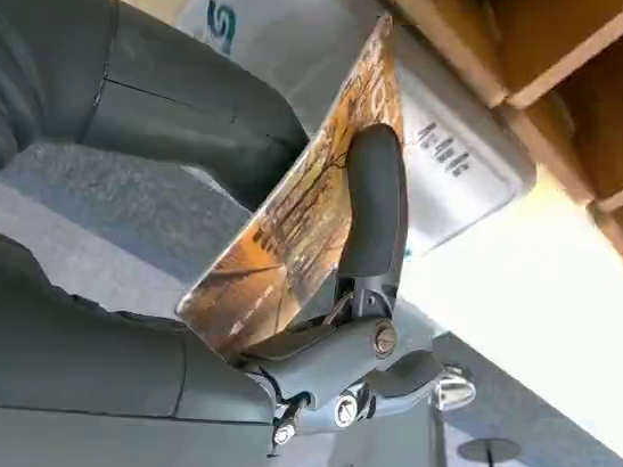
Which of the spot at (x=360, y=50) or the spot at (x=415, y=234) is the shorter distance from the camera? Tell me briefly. the spot at (x=360, y=50)
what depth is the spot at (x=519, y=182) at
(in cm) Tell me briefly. The spot at (x=519, y=182) sits about 15.7cm away.
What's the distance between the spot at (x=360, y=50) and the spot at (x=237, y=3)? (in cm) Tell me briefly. roughly 3.6cm
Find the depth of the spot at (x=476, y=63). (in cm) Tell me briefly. Depth: 8.5cm.
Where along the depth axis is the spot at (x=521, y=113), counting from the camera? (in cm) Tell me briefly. Around 8.6cm.
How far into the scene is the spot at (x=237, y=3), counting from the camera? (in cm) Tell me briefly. Approximately 13.5cm.
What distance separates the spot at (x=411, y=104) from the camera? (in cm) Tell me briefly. The spot at (x=411, y=104) sits about 14.5cm away.
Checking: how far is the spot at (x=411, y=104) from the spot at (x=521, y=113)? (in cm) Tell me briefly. roughly 6.1cm
